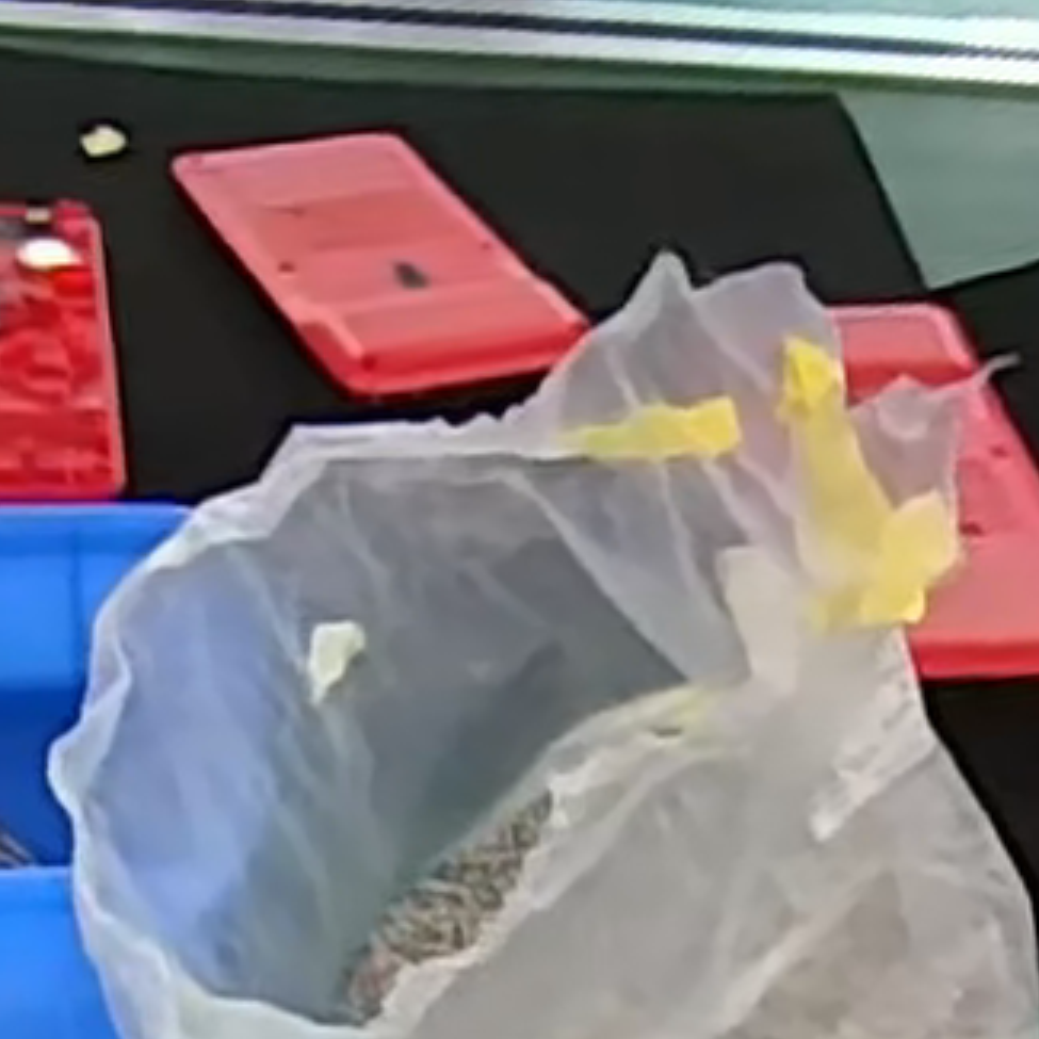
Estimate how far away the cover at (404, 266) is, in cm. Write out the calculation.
Edges: (172, 163), (585, 326)
True size: about 10.4 cm
Apparent size = sqrt((585 - 172)^2 + (326 - 163)^2) = 444 px
Focal length: about 2360 px
Depth = focal length * true size / apparent size = 2360 * 10.4 / 444 = 55.3 cm
